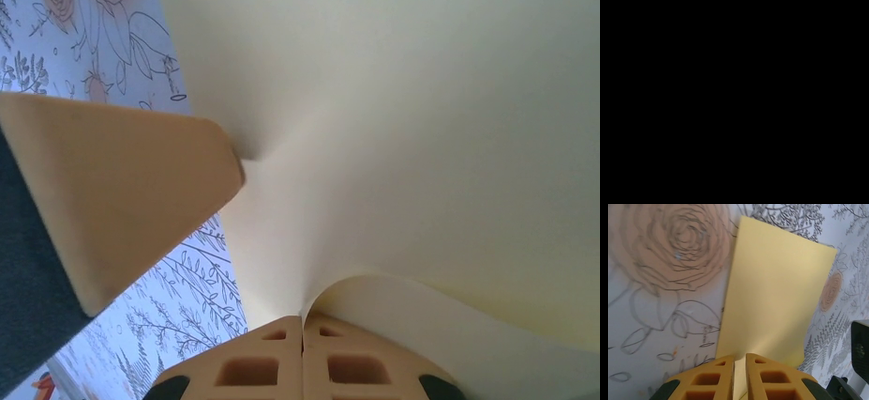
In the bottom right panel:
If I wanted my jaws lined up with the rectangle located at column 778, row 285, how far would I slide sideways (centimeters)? 2.3 to the right
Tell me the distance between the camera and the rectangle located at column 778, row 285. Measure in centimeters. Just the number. 9.6
